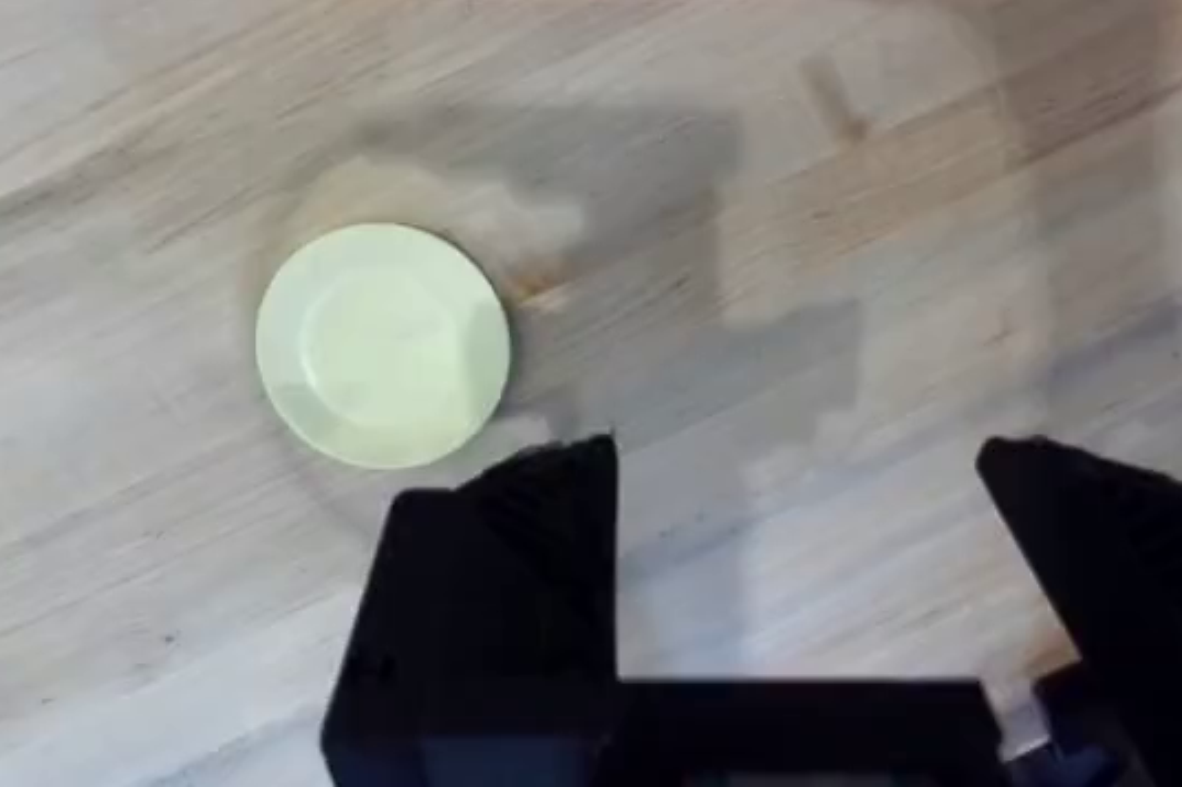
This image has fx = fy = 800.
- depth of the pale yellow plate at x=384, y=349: 37.7 centimeters
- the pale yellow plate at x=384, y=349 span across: 11.7 centimeters
